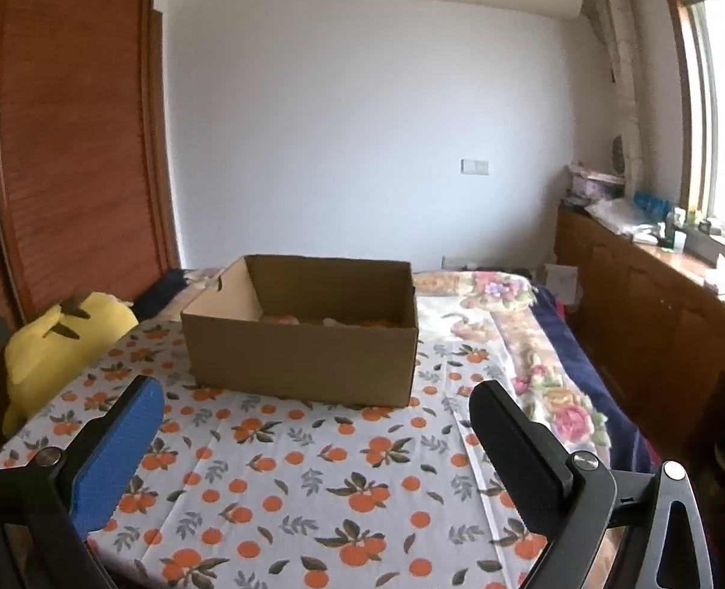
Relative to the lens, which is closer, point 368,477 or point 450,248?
point 368,477

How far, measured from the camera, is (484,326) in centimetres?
119.2

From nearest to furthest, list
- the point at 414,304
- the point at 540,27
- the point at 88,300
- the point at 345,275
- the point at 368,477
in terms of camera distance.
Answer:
the point at 368,477 → the point at 414,304 → the point at 345,275 → the point at 88,300 → the point at 540,27

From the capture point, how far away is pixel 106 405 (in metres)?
0.419

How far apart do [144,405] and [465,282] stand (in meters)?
1.448

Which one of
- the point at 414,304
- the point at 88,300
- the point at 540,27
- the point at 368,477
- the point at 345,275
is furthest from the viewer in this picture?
the point at 540,27

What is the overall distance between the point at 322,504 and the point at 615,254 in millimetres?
1751

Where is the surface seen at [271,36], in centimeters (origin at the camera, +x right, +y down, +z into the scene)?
(-50.5, -154.3, 176.8)

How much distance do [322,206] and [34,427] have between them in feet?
6.609

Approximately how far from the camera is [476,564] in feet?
0.860

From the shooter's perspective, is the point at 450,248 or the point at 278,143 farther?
the point at 450,248

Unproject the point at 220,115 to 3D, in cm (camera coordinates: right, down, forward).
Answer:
(-86.8, -111.8, 198.8)

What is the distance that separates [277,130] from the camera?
201.7cm

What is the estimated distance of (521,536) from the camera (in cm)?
28.5

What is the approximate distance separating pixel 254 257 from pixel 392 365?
1.129 ft

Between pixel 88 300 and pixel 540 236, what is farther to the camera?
pixel 540 236

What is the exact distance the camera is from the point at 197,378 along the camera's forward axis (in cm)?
48.6

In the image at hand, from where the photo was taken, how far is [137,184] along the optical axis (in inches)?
43.10

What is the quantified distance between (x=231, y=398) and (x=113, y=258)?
0.863 m

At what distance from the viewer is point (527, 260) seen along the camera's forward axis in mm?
2239

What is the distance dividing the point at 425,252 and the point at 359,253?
41.4 cm

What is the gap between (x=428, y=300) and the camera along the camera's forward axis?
1.368 metres

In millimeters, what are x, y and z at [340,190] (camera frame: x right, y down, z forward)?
(-125, -626, 2154)
